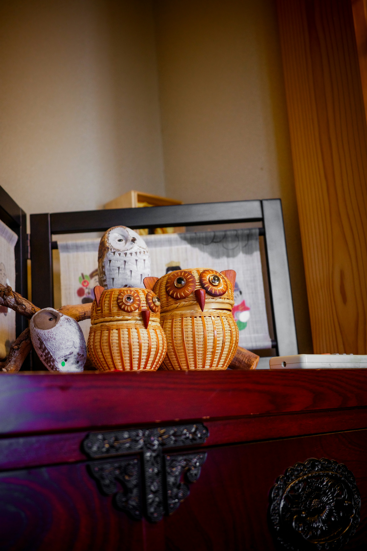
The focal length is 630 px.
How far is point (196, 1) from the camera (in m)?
1.708
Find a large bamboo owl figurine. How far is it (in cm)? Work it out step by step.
Location: (197, 318)
Opposite edges: (189, 270), (207, 369)
Size in pixels = √((207 − 189)² + (369 − 270)²) = 101 px
Physical size ≈ 13.3 cm
Distance = focal length × physical size ÷ size in pixels = 630 × 13.3 ÷ 101 = 83.0 cm
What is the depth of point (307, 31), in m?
1.325
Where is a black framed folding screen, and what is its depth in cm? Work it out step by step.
Location: (175, 218)
Opposite edges: (32, 227), (285, 260)
Size in pixels = √((285 − 32)² + (260 − 227)²) = 255 px
Physical size ≈ 47.7 cm
Distance = focal length × physical size ÷ size in pixels = 630 × 47.7 ÷ 255 = 117.8 cm
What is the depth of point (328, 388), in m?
0.782
